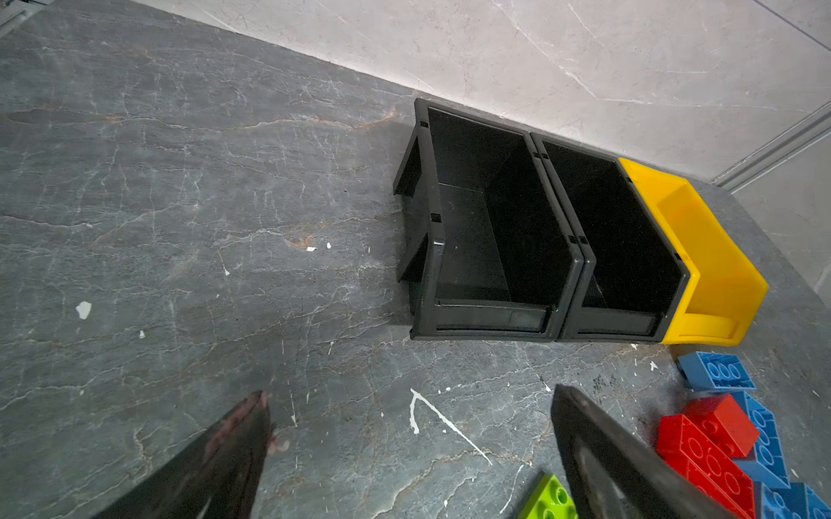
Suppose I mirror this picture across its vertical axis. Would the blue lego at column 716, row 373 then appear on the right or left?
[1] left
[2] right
[1] left
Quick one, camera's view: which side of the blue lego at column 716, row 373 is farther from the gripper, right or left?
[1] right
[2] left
[1] right
